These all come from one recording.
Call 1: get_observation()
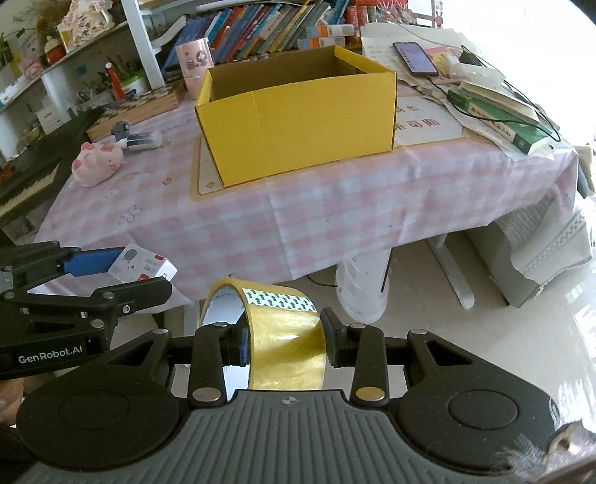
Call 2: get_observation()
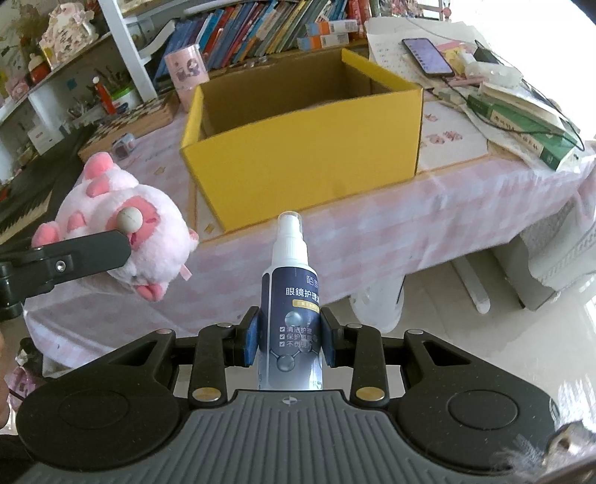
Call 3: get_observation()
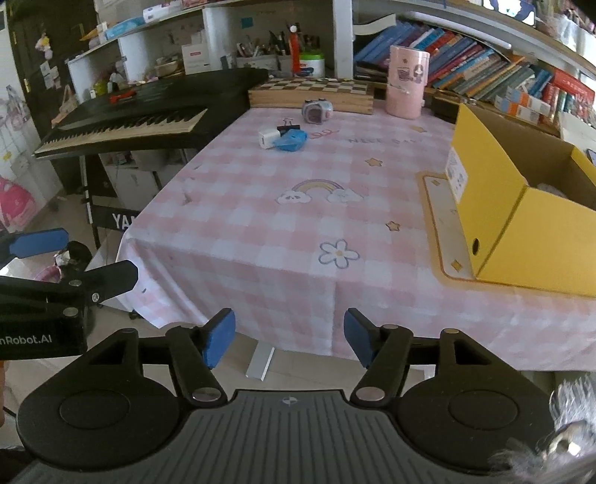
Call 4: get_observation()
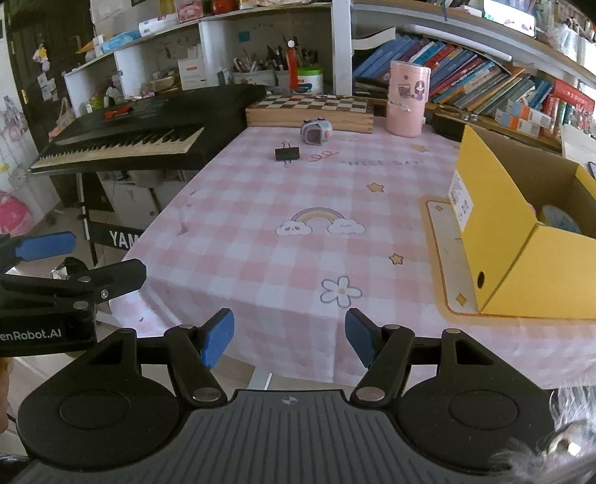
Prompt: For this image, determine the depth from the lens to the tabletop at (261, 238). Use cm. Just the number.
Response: 32.2

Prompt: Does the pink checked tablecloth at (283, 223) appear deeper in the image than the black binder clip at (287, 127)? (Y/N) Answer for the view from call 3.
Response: N.

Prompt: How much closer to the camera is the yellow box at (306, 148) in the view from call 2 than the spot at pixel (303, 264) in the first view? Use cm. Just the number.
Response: 20.3

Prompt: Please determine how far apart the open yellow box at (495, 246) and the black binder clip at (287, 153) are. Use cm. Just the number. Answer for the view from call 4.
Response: 35.0

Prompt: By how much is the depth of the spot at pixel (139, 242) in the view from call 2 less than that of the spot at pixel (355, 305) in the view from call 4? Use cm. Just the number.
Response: 12.5

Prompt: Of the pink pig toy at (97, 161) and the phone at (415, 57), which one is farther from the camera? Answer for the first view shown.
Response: phone

